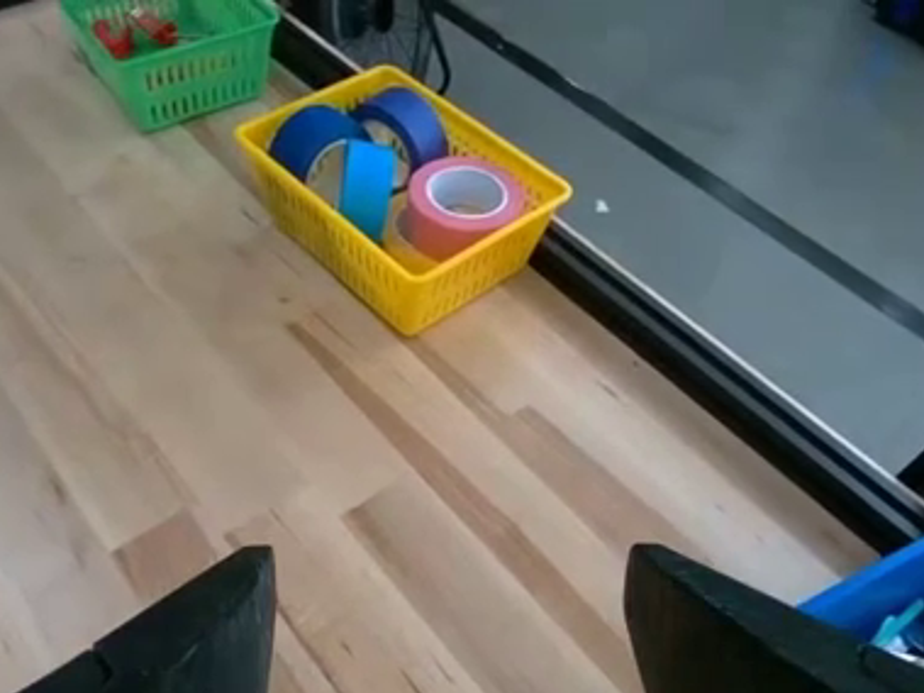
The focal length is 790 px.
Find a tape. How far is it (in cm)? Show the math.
Pixel: (462, 196)
Endpoints: (406, 229), (503, 173)
Apparent size = √((503 − 406)² + (229 − 173)²) = 112 px
Actual size ≈ 6.1 cm
Distance from the camera = focal length × actual size / apparent size = 790 × 6.1 / 112 = 43.0 cm
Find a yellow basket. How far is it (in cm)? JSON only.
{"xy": [413, 301], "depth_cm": 38.2}
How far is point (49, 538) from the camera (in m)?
0.342
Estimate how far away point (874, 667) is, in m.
0.070
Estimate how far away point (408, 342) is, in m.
0.416
